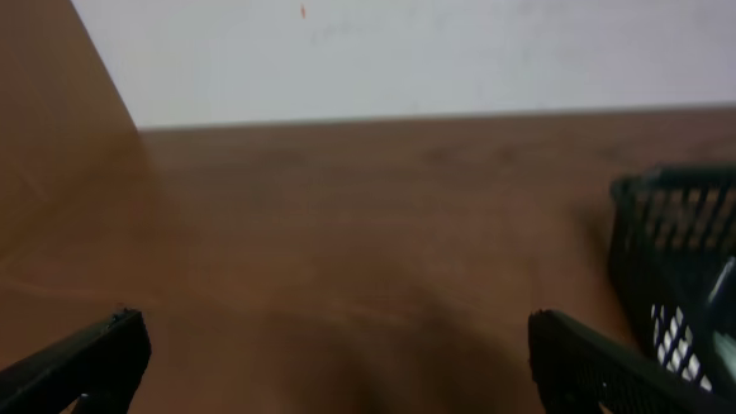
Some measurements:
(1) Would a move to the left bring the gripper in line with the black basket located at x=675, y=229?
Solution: no
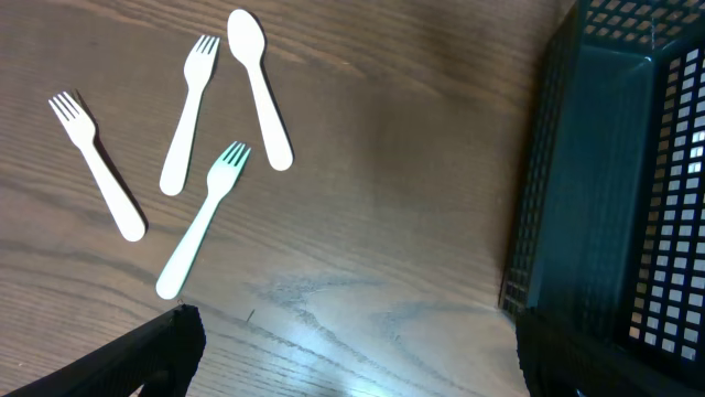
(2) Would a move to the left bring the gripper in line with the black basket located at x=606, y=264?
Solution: no
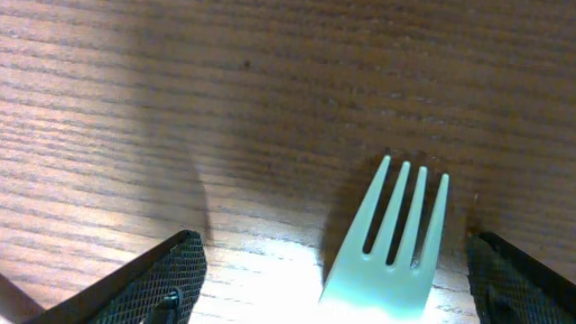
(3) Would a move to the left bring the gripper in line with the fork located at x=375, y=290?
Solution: no
